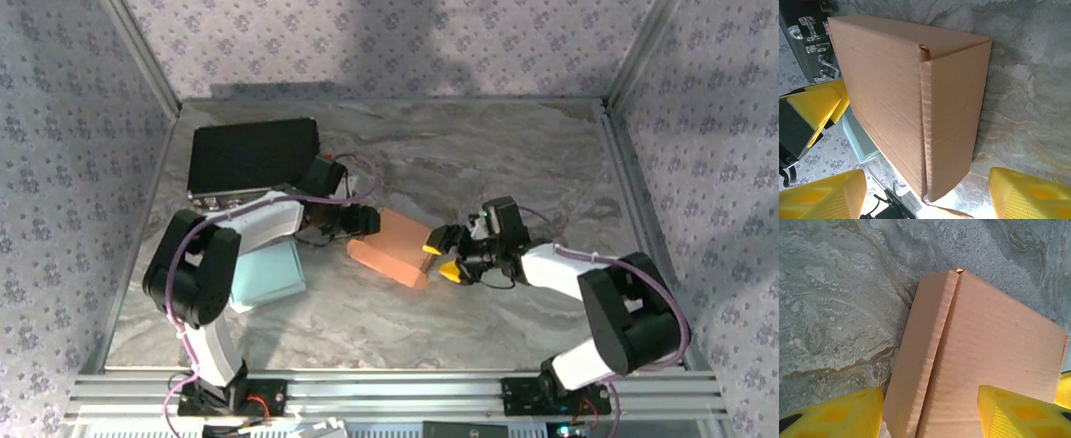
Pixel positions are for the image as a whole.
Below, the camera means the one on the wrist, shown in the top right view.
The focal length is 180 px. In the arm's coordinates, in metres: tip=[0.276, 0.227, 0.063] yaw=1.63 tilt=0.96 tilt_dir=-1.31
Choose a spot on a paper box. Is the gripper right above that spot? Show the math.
Paper box: at (893, 91)
Going straight down, the gripper lands at: (946, 165)
Error right in the image ≈ -0.036 m
Error up in the image ≈ 0.035 m
Image right, in the arm's axes = (cos(yaw), sin(yaw)) = (cos(1.63), sin(1.63)) = (-0.059, 0.998)
Image up, in the arm's axes = (-sin(yaw), cos(yaw)) = (-0.998, -0.059)
Move = error right · image right + error up · image up = -0.036 · (-0.059, 0.998) + 0.035 · (-0.998, -0.059) = (-0.033, -0.038) m
Target = tip + move = (0.276, 0.227) + (-0.033, -0.038) = (0.243, 0.189) m
Length of the move = √((-0.033)² + (-0.038)²) = 0.050 m
Lined up (within 0.02 m)? 0.050 ≥ 0.02, so no
